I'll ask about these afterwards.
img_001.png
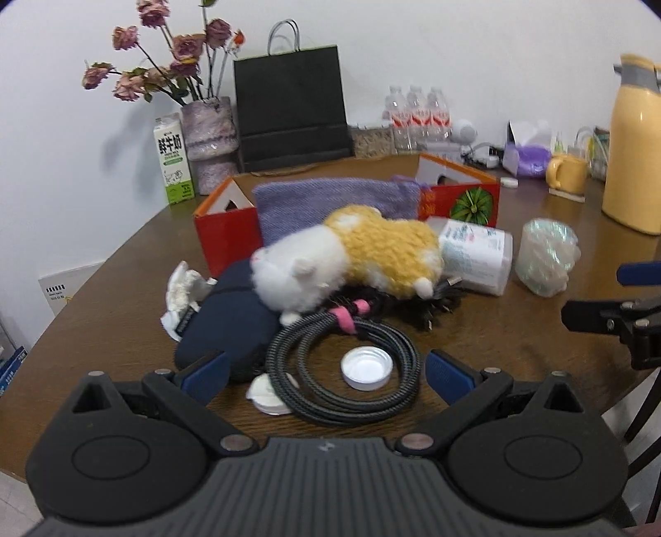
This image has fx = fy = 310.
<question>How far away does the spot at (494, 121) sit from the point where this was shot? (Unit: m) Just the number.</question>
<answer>0.782</answer>
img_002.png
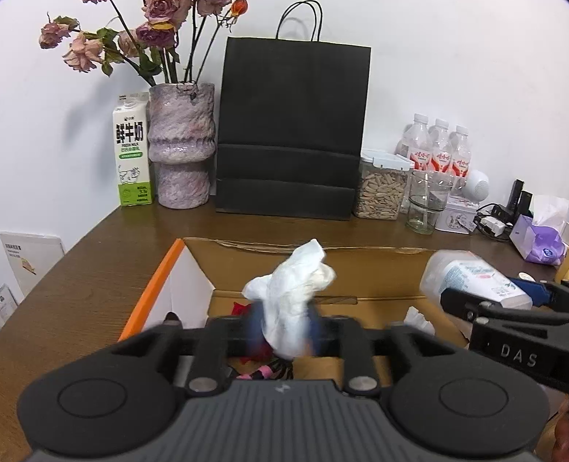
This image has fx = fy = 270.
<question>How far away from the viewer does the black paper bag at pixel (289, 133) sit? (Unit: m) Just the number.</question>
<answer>0.449</answer>
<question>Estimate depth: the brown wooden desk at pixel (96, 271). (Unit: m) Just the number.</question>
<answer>0.304</answer>
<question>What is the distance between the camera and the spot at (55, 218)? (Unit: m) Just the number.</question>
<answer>0.620</answer>
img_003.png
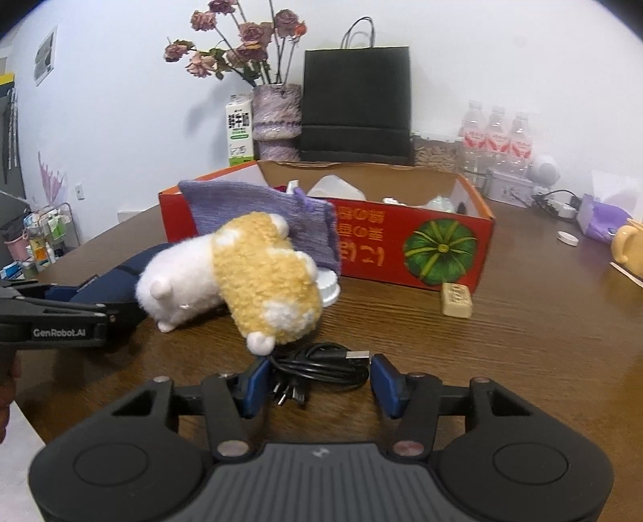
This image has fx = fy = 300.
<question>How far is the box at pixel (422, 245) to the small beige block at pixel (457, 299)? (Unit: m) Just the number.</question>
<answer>0.051</answer>
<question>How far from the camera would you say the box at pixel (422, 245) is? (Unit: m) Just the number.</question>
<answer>0.225</answer>
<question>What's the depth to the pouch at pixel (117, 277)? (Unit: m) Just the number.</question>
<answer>0.212</answer>
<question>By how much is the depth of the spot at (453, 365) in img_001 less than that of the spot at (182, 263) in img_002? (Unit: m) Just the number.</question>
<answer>0.126</answer>
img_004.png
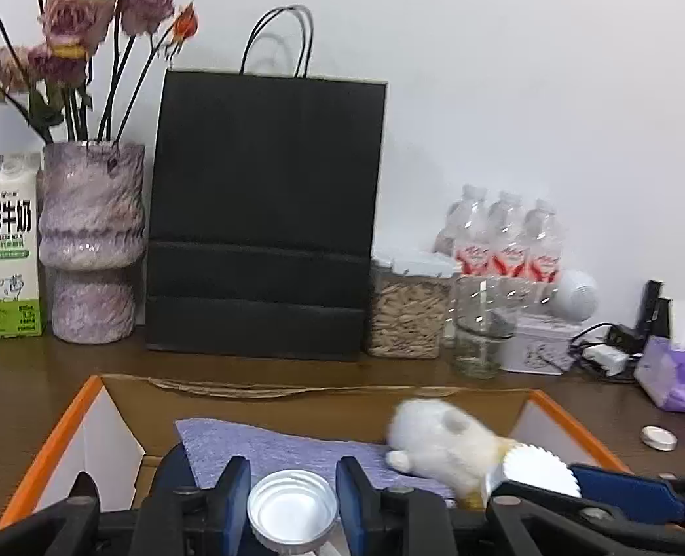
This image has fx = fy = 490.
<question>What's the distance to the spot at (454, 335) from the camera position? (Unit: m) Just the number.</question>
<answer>0.604</answer>
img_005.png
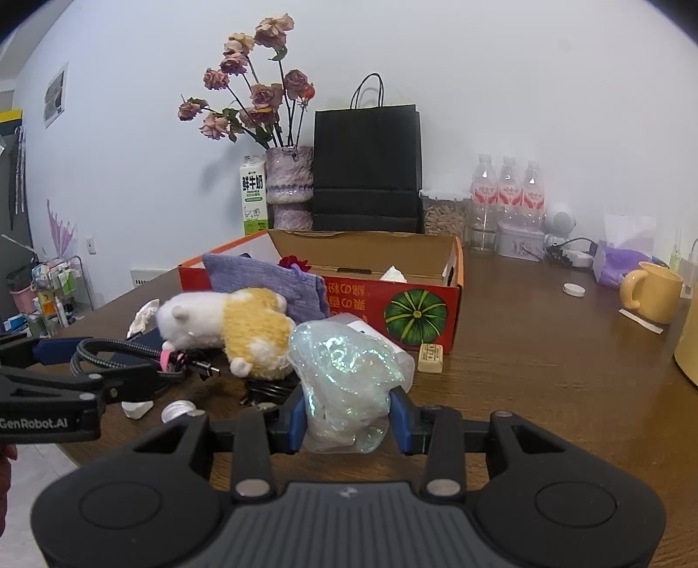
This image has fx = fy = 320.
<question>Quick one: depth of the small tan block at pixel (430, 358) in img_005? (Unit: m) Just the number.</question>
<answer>0.280</answer>
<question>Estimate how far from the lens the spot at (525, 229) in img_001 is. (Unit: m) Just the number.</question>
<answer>0.224</answer>
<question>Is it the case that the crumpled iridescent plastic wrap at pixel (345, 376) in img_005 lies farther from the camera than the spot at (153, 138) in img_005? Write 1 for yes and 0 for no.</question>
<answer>0</answer>
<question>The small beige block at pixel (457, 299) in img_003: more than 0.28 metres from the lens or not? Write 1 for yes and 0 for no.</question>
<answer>0</answer>
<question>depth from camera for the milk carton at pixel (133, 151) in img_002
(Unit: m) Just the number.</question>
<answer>0.463</answer>
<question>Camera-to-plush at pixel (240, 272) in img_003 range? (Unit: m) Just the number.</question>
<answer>0.170</answer>
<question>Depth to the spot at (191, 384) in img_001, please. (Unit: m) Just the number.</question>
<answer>0.105</answer>
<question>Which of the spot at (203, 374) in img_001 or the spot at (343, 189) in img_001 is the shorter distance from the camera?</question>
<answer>spot at (203, 374) in img_001</answer>
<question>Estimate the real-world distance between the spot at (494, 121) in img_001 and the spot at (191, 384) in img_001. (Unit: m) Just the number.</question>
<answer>1.036</answer>
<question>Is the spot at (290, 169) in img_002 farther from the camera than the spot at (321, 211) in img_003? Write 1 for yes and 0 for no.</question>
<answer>1</answer>
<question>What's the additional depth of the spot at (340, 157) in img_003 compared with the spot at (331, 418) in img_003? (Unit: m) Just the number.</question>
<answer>0.500</answer>
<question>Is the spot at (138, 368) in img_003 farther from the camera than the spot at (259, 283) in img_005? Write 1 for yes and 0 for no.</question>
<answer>0</answer>
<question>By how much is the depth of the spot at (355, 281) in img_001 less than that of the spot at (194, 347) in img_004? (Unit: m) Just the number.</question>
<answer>0.320</answer>
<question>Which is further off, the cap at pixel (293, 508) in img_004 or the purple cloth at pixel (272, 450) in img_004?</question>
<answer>purple cloth</answer>
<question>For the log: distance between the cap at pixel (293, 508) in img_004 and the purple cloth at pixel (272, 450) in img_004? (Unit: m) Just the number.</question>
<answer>0.123</answer>
